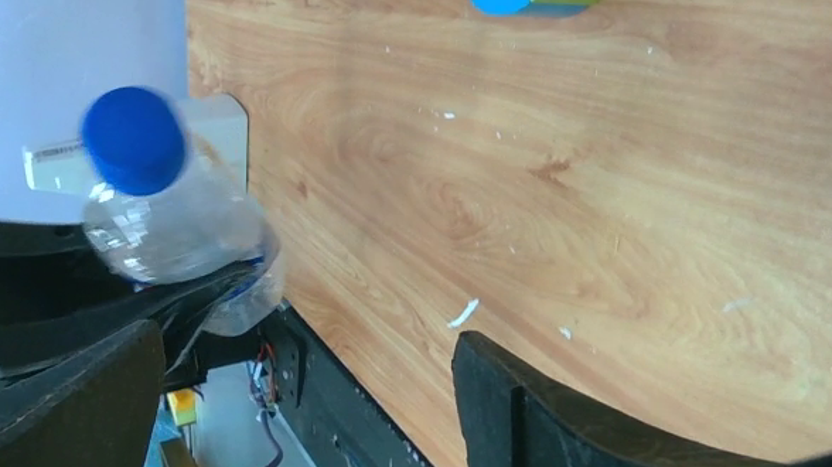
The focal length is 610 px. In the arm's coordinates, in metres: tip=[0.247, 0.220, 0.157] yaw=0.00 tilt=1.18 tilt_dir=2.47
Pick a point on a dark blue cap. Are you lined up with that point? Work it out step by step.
Dark blue cap: at (135, 139)
Where the gripper would land if lowered vertically: (683, 258)
Gap right in the image ~ -0.061 m
Gap up in the image ~ 0.045 m
Image right, in the arm's axes = (cos(yaw), sin(yaw)) = (cos(0.00), sin(0.00)) = (1.000, 0.000)
Image up, in the arm's axes = (-sin(yaw), cos(yaw)) = (0.000, 1.000)
Move = gap right * image right + gap up * image up = -0.061 * (1.000, 0.000) + 0.045 * (0.000, 1.000) = (-0.061, 0.045) m
New position = tip + move = (0.247, 0.220) + (-0.061, 0.045) = (0.186, 0.265) m
Distance to move = sqrt((-0.061)**2 + 0.045**2) = 0.076 m
Lined up (within 0.02 m)? 0.076 >= 0.02, so no
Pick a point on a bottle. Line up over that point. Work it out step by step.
Bottle: at (176, 222)
Where the gripper would land if lowered vertically: (683, 258)
Gap right in the image ~ -0.090 m
Gap up in the image ~ 0.013 m
Image right, in the arm's axes = (cos(yaw), sin(yaw)) = (cos(0.00), sin(0.00)) = (1.000, 0.000)
Image up, in the arm's axes = (-sin(yaw), cos(yaw)) = (0.000, 1.000)
Move = gap right * image right + gap up * image up = -0.090 * (1.000, 0.000) + 0.013 * (0.000, 1.000) = (-0.090, 0.013) m
New position = tip + move = (0.247, 0.220) + (-0.090, 0.013) = (0.157, 0.233) m
Distance to move = sqrt((-0.090)**2 + 0.013**2) = 0.091 m
Lined up to begin with (within 0.02 m)? 0.091 >= 0.02, so no
